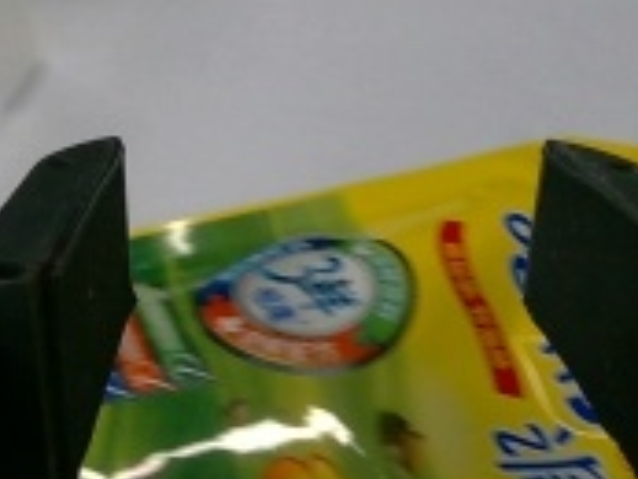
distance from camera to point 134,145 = 235 millimetres.
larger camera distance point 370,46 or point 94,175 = Point 370,46.
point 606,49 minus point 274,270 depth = 74 millimetres.
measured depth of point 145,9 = 283 millimetres.
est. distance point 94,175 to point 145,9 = 212 millimetres.
